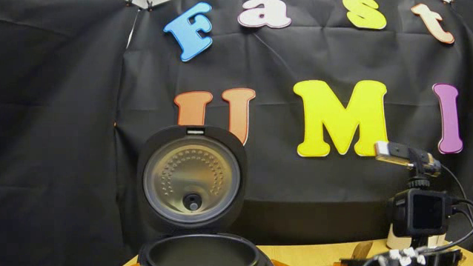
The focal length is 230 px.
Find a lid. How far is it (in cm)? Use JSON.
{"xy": [193, 159], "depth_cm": 44.3}
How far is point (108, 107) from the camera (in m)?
0.914
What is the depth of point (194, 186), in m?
0.465
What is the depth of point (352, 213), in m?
0.641
